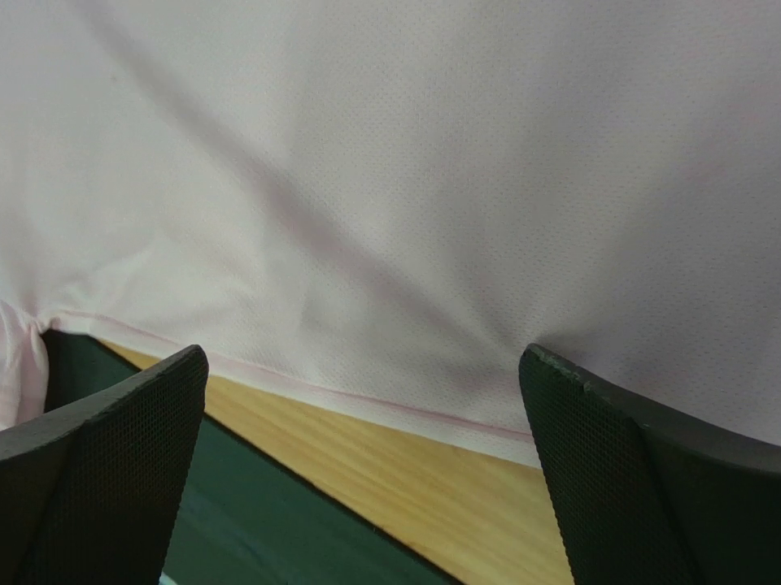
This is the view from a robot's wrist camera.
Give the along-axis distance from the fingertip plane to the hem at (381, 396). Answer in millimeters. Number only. 5
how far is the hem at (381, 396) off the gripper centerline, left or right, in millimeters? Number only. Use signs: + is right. +5
